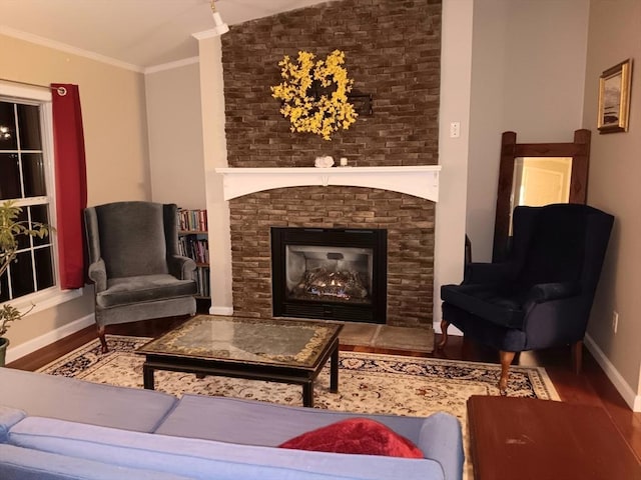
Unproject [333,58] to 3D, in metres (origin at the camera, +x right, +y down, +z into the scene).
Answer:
(0.10, -1.39, 4.01)

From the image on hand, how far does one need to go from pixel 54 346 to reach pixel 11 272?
0.62m

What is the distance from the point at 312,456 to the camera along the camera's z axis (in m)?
1.09

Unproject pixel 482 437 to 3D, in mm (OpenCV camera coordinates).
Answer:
(554, 677, 1798)

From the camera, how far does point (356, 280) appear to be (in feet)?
14.6

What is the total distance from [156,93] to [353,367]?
10.6 feet

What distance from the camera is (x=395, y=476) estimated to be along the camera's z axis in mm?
1022

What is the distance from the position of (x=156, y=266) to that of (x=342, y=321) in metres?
1.61

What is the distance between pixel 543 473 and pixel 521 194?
3328 millimetres

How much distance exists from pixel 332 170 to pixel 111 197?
1984mm

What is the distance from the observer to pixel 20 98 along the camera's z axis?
3.68 metres

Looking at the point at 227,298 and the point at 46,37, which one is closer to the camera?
the point at 46,37

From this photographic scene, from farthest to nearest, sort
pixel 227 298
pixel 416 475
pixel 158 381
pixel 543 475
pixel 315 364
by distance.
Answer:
pixel 227 298 → pixel 158 381 → pixel 315 364 → pixel 543 475 → pixel 416 475

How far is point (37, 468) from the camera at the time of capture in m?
1.10

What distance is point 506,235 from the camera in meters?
4.56

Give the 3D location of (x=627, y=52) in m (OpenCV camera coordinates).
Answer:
(1.89, -1.15, 3.22)

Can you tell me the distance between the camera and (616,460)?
1.66 meters

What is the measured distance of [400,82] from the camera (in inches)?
156

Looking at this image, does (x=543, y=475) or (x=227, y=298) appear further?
(x=227, y=298)

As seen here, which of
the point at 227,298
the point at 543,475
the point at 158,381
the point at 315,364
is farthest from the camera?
the point at 227,298

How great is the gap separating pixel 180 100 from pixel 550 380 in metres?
3.90

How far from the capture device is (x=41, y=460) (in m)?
1.11

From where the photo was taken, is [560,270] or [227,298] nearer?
[560,270]
